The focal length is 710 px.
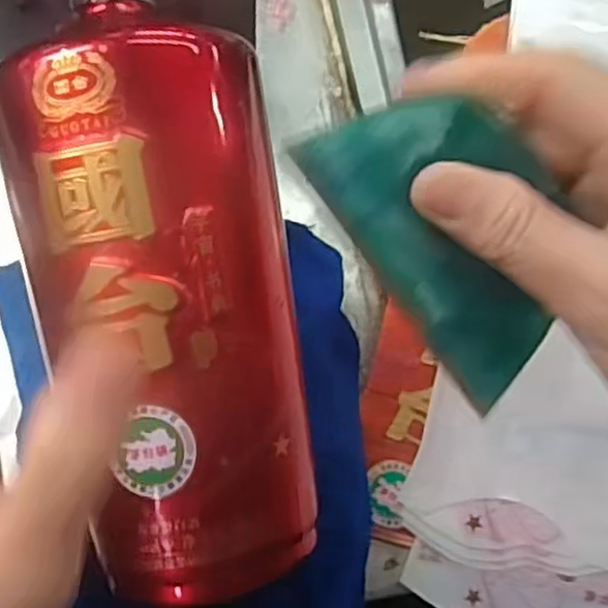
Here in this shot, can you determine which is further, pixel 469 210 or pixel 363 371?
pixel 363 371

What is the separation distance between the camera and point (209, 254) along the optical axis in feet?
0.663

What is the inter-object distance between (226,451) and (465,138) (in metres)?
0.113

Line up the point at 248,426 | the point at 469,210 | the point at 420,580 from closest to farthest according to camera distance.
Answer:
1. the point at 469,210
2. the point at 248,426
3. the point at 420,580

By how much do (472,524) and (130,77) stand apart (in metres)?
0.222

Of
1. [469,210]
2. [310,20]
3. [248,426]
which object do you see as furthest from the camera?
[310,20]

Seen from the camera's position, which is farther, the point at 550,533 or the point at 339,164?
the point at 550,533

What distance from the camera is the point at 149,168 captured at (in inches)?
7.62

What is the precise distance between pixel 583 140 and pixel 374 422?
15.8 cm

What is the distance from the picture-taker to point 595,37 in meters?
0.354

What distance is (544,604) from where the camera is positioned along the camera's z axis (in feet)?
0.981

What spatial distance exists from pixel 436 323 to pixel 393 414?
107 millimetres

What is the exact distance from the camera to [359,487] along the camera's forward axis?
0.274 metres

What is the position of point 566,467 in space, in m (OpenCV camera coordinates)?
(0.112, 0.070, 0.306)

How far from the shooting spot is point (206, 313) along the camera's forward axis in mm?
203

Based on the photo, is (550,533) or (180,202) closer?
(180,202)

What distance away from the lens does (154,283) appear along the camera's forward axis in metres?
0.198

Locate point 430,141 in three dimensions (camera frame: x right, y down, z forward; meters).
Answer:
(0.035, -0.045, 0.200)

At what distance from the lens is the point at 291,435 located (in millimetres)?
226

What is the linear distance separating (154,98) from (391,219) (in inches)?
2.92

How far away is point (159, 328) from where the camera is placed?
19.8 centimetres

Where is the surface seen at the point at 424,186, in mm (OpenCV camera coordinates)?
(32, -31, 191)

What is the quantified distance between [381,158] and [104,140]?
7.6 centimetres
